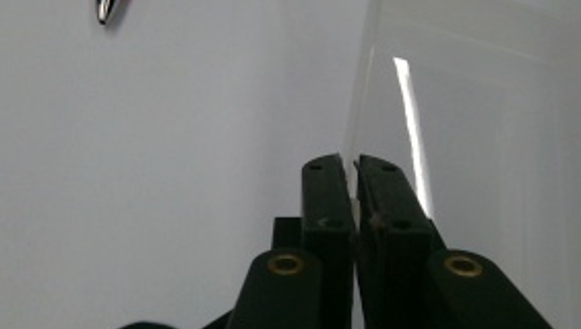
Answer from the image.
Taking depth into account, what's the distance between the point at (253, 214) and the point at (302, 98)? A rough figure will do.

About 2 inches.

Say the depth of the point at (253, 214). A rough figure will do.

About 6 inches.

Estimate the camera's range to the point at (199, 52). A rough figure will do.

About 7 inches.

